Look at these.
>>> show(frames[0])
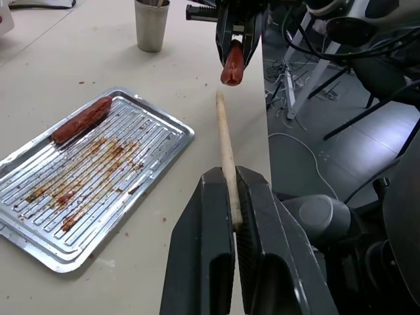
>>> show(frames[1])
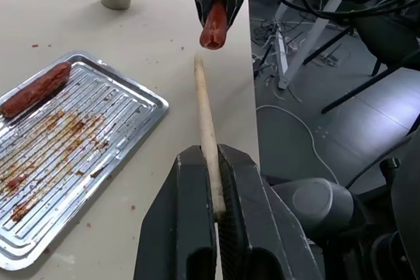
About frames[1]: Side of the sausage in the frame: left.
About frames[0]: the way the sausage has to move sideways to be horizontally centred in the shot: right.
